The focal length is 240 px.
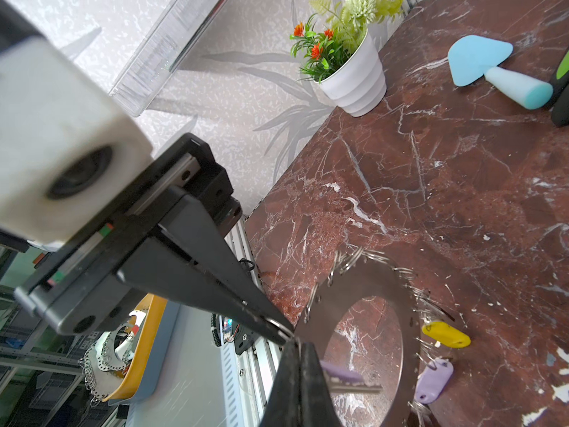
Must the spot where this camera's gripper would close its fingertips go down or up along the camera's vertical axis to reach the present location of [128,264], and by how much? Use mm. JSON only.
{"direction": "up", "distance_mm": 31}

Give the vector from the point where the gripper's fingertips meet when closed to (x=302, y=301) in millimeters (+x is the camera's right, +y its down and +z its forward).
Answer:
(26, 83, 296)

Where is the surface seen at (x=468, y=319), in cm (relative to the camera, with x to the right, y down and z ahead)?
(17.9, 9.6, 22.3)

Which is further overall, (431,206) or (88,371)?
(88,371)

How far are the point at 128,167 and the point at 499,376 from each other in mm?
290

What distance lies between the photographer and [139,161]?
74mm

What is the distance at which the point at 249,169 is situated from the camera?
0.73m

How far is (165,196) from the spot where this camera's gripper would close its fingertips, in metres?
0.09

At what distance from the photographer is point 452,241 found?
0.27m

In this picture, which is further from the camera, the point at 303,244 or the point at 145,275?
the point at 303,244

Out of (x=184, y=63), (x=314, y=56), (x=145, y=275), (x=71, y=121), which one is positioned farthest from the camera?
(x=184, y=63)

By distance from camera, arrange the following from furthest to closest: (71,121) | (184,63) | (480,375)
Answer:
(184,63) > (480,375) > (71,121)

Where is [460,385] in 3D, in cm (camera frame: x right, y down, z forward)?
(15.8, 14.4, 20.6)

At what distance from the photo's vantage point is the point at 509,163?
0.26 m

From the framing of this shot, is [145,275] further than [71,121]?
Yes

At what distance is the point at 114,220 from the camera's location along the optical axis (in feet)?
0.37

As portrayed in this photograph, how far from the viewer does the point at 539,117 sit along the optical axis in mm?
261

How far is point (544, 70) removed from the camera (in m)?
0.28

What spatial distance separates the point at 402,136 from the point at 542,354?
0.32 m

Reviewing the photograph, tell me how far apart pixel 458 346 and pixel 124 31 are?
76.1 cm

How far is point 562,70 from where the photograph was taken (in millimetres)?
248

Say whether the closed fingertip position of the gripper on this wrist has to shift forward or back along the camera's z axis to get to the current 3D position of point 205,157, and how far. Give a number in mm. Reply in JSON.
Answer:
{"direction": "forward", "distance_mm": 48}

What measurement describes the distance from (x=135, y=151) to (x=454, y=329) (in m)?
0.26

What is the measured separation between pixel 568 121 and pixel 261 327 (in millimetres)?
357

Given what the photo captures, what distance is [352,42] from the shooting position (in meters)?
0.46

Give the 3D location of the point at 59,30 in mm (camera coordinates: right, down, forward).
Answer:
(-446, -342, 504)

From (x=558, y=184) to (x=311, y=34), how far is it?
0.42 m
